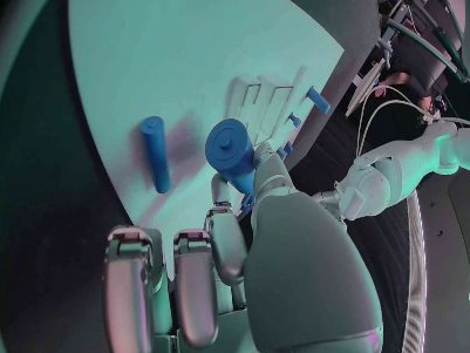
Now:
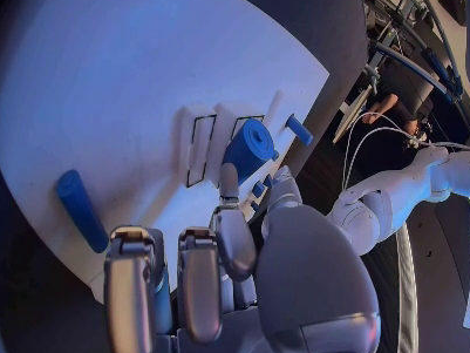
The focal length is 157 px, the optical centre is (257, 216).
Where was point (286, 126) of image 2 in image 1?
[307, 96]
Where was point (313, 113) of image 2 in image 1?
[329, 84]
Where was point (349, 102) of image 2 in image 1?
[362, 75]
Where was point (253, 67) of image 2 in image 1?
[285, 47]
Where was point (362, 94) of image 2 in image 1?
[375, 67]
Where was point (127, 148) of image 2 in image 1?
[195, 104]
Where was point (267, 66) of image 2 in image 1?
[295, 45]
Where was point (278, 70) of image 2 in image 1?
[303, 49]
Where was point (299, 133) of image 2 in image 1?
[318, 102]
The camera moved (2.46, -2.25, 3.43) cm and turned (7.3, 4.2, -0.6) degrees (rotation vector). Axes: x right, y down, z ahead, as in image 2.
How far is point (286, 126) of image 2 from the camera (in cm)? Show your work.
Match in image 1: (307, 96)
Lens distortion: too large to triangulate
Depth ≈ 23.7 cm
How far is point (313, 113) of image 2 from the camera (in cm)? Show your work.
Match in image 1: (329, 84)
Lens distortion: too large to triangulate
Depth ≈ 32.9 cm
